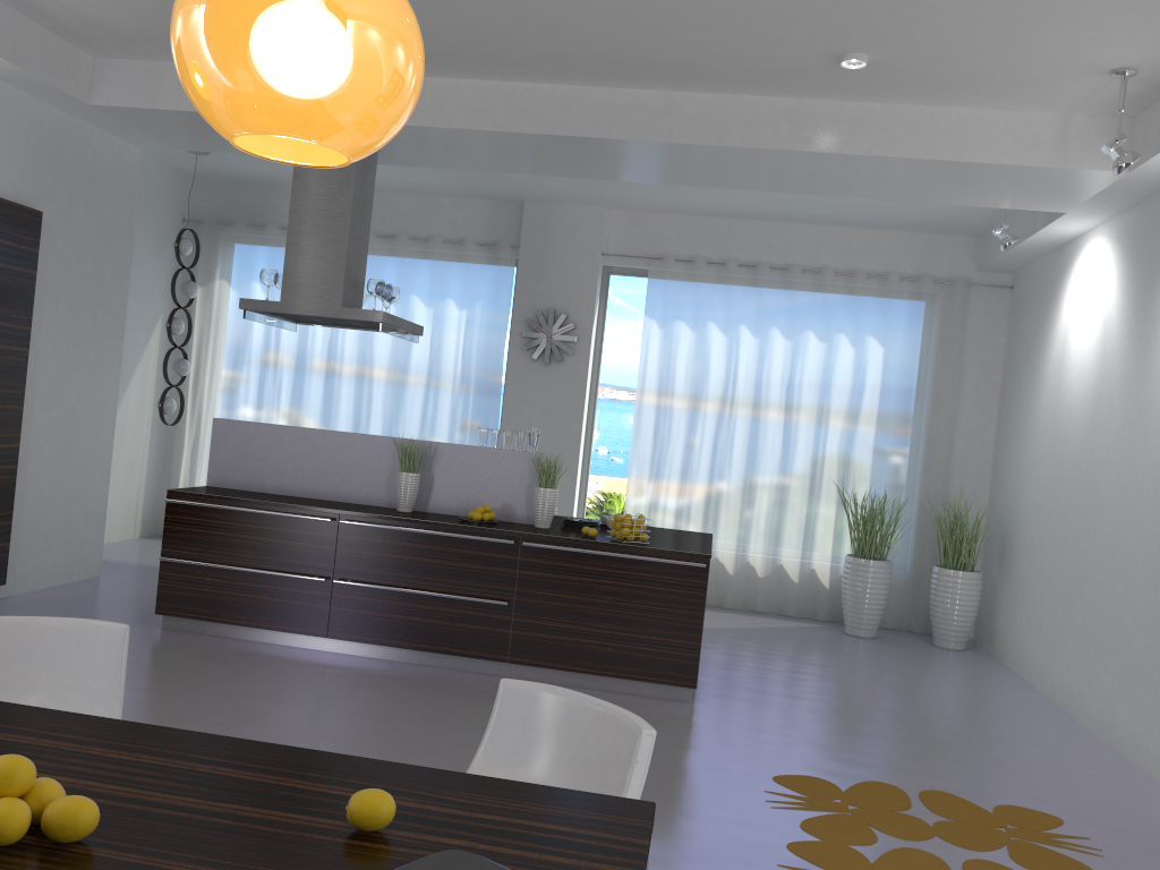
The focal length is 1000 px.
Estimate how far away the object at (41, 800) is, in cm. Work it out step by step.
Endpoints: (63, 786), (31, 820)
True size ≈ 7.4 cm
Size in the image = √((63 − 31)² + (820 − 786)²) = 47 px
Distance from the camera = focal length × true size / size in the image = 1000 × 7.4 / 47 = 157.4 cm
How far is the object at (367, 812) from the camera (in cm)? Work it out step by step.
Endpoints: (345, 809), (396, 809)
True size ≈ 8.5 cm
Size in the image = 396 − 345 = 51 px
Distance from the camera = focal length × true size / size in the image = 1000 × 8.5 / 51 = 166.7 cm
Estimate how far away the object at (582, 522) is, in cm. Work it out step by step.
Endpoints: (563, 523), (600, 523)
True size ≈ 23.9 cm
Size in the image = 600 − 563 = 37 px
Distance from the camera = focal length × true size / size in the image = 1000 × 23.9 / 37 = 645.9 cm
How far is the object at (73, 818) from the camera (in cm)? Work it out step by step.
Endpoints: (41, 818), (100, 818)
True size ≈ 9.0 cm
Size in the image = 100 − 41 = 59 px
Distance from the camera = focal length × true size / size in the image = 1000 × 9.0 / 59 = 152.5 cm
